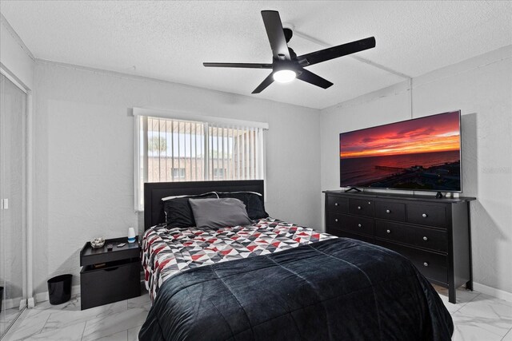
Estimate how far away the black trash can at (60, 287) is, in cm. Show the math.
Endpoints: (60, 275), (60, 304)
Physical span ≈ 29.9 cm
Span in pixels = 304 − 275 = 29 px
Focal length ≈ 250 px
Distance from the camera = focal length × physical span ÷ span in pixels = 250 × 29.9 ÷ 29 = 257.8 cm
